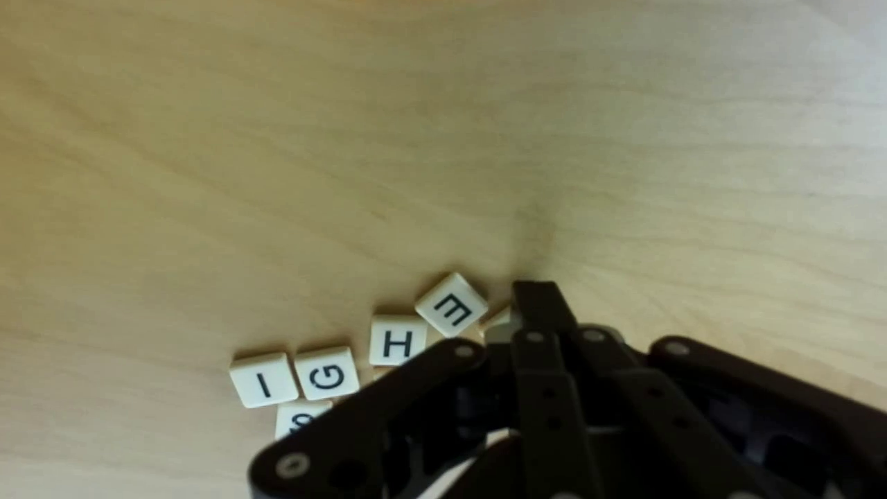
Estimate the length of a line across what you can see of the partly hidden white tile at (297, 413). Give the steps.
True span ≈ 1.8 cm
Endpoints: (276, 424), (323, 400)
Span in pixels = √((323 − 276)² + (424 − 400)²) = 53 px
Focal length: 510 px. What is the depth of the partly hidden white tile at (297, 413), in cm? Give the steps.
Distance from the camera = focal length × true span ÷ span in pixels = 510 × 1.8 ÷ 53 = 17.3 cm
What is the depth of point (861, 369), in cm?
22.0
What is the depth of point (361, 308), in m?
0.17
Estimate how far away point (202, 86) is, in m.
0.13
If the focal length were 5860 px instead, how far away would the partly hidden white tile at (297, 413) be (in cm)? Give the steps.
Distance from the camera = focal length × true span ÷ span in pixels = 5860 × 1.8 ÷ 53 = 199.0 cm
